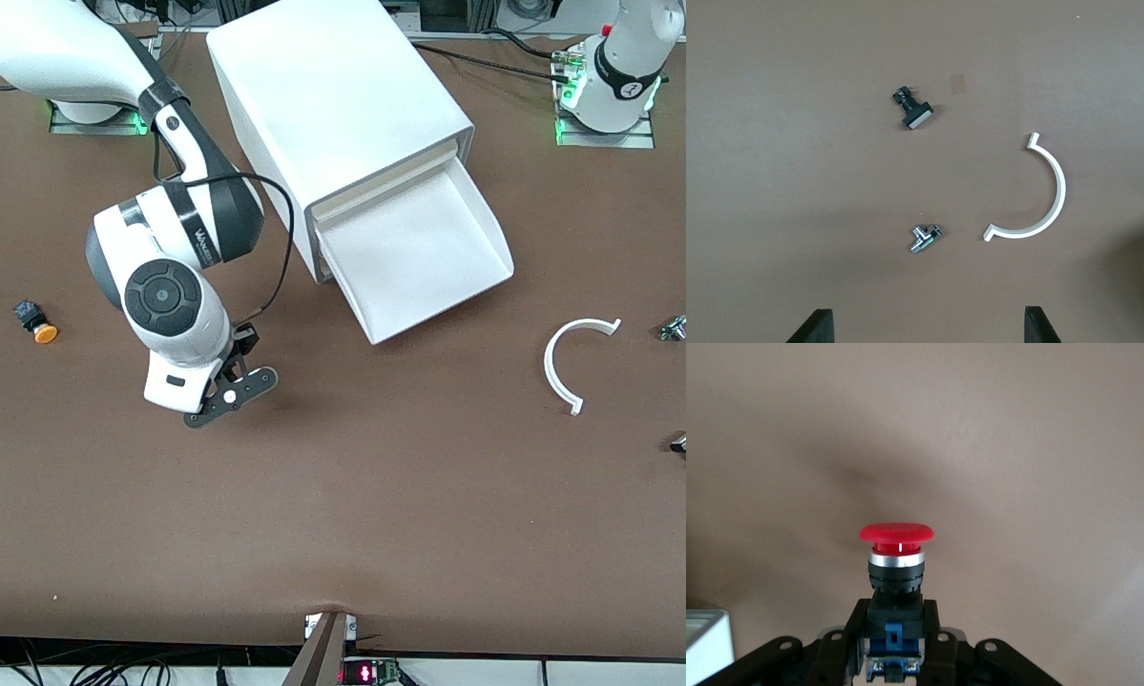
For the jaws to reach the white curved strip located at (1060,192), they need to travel 18.7 cm right, 3.0 cm up and 36.8 cm forward.
